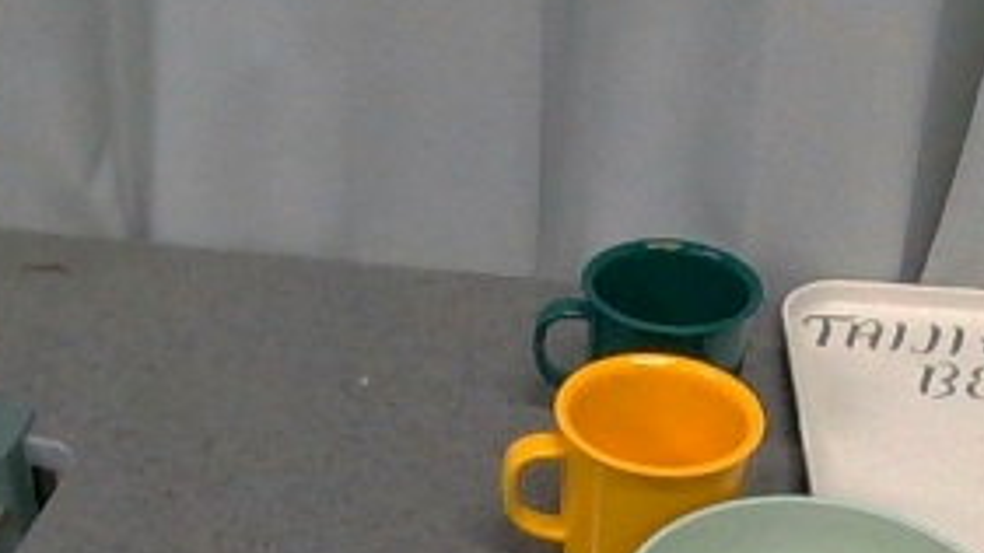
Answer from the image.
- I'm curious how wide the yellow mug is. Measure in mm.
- around 88 mm
